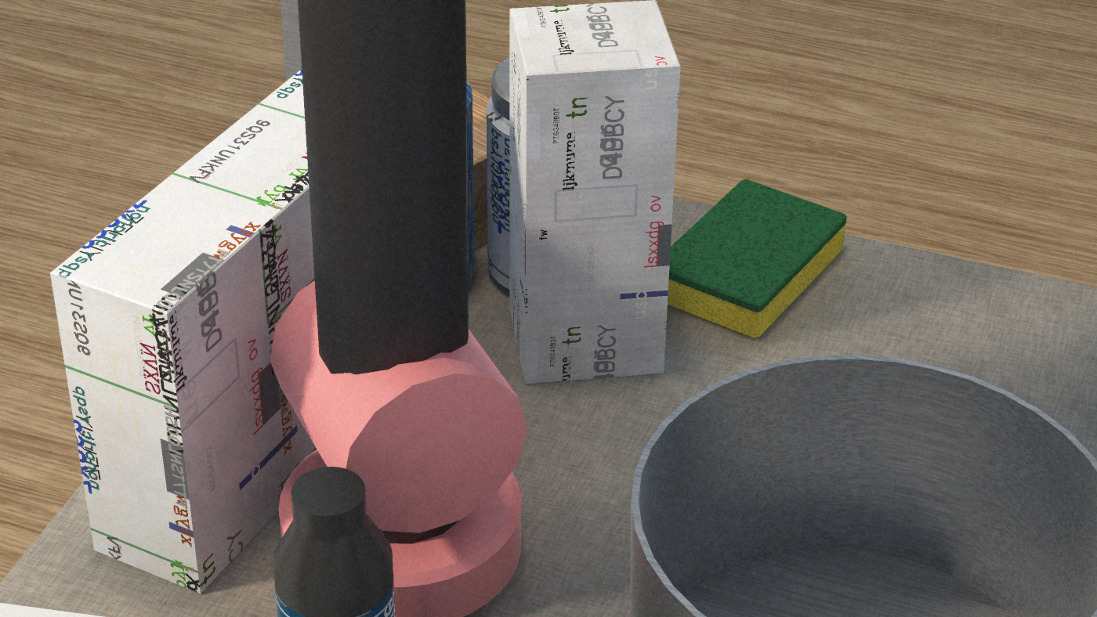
[INFO] farther object (the point at (287, 30) | the bottle located at (332, 552)): The point at (287, 30)
[INFO] viewer distance to the point at (32, 181): 2856 mm
[INFO] depth at the box located at (591, 188): 1046 mm
